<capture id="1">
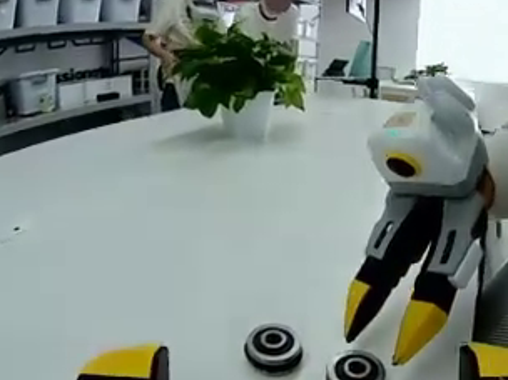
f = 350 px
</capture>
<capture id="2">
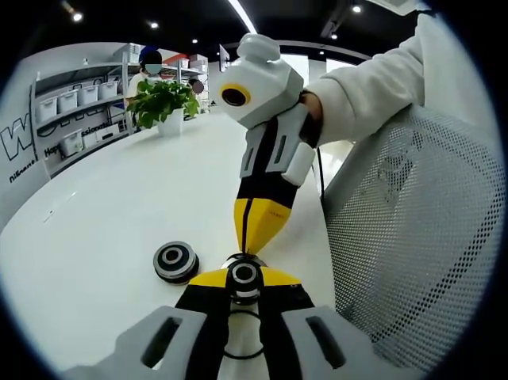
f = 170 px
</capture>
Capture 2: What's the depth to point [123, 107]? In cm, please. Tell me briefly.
Looks like 197 centimeters.

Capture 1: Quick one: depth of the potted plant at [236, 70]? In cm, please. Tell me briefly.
About 86 centimeters from the camera.

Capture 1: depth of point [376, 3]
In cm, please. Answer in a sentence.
It's roughly 196 centimeters from the lens.

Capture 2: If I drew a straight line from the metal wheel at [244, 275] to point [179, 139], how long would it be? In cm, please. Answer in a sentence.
That's roughly 64 centimeters.

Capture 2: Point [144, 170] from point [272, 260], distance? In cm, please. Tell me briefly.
Roughly 37 centimeters in a straight line.

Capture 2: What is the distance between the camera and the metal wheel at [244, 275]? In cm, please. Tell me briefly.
Roughly 12 centimeters from the viewpoint.

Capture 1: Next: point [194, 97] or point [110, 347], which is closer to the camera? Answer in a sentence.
It looks like point [110, 347] is nearer.

